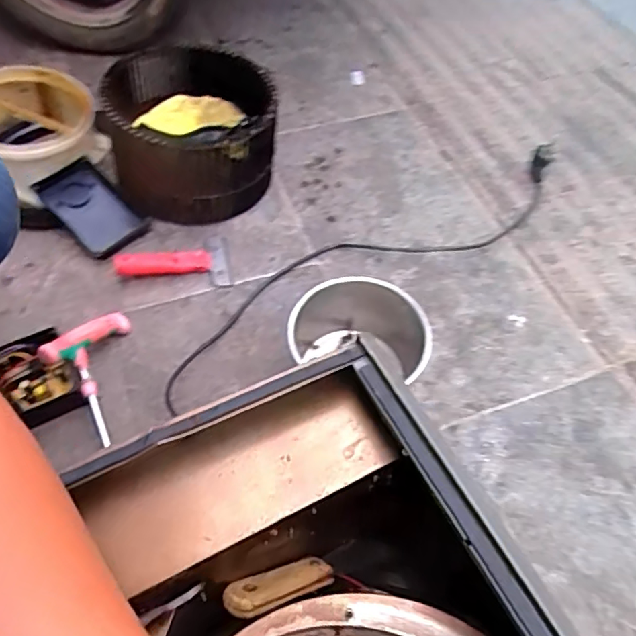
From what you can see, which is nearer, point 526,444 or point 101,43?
point 526,444

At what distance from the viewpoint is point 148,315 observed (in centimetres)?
72.9

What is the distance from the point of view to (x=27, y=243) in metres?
0.766

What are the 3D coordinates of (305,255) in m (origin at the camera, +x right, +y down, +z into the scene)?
(-0.018, -0.092, 0.795)

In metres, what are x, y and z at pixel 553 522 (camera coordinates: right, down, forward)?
(0.259, 0.224, 0.600)

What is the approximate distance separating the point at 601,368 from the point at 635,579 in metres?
0.253

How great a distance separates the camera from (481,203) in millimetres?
870

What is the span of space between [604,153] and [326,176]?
488 millimetres

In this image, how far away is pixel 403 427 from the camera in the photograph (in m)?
0.356

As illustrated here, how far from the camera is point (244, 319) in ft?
2.378

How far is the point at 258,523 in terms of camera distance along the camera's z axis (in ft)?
1.147

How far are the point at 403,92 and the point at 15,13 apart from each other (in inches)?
28.31

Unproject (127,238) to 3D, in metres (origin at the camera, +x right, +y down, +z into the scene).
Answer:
(-0.279, -0.116, 0.786)

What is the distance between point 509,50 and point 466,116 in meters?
0.219

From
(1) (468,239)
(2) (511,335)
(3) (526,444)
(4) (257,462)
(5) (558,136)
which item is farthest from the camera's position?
(5) (558,136)

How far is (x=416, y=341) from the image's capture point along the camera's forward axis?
688 millimetres

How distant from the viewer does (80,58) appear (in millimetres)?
1016

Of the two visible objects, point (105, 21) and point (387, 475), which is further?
point (105, 21)

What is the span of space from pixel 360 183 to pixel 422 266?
194 mm

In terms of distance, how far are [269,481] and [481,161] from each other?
2.445ft

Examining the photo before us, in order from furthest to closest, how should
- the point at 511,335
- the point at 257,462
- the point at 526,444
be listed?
the point at 511,335 → the point at 526,444 → the point at 257,462

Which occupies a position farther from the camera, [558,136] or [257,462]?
[558,136]

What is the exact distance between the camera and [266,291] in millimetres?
752
